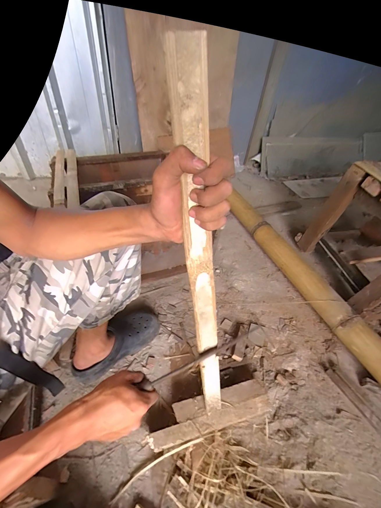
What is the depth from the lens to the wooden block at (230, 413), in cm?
58.4
